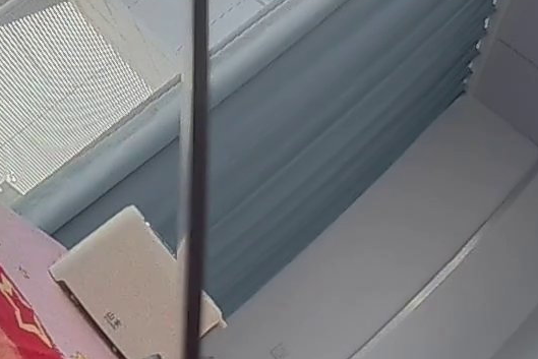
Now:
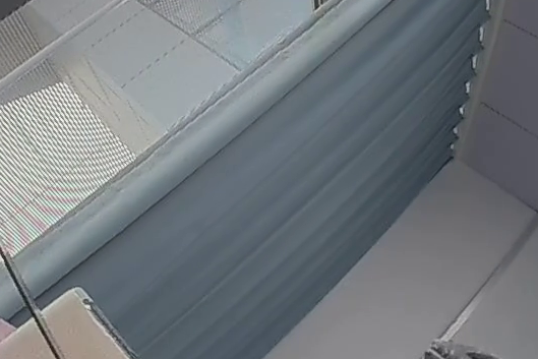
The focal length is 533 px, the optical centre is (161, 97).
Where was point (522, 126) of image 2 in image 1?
[536, 66]
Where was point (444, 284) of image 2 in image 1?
[450, 215]
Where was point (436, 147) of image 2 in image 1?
[450, 81]
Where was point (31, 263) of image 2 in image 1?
[67, 183]
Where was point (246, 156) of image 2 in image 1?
[281, 80]
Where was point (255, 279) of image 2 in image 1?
[274, 202]
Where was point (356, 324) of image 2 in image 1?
[362, 250]
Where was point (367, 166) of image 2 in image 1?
[386, 95]
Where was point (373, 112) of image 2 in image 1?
[398, 42]
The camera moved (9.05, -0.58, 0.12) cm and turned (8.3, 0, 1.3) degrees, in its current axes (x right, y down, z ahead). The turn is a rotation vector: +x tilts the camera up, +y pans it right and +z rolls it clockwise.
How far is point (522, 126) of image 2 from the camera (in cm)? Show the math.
In image 1: (536, 66)
Lens distortion: too large to triangulate
Depth ≈ 237.1 cm
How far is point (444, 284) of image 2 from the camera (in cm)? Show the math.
In image 1: (450, 215)
Lens distortion: too large to triangulate
Depth ≈ 258.2 cm
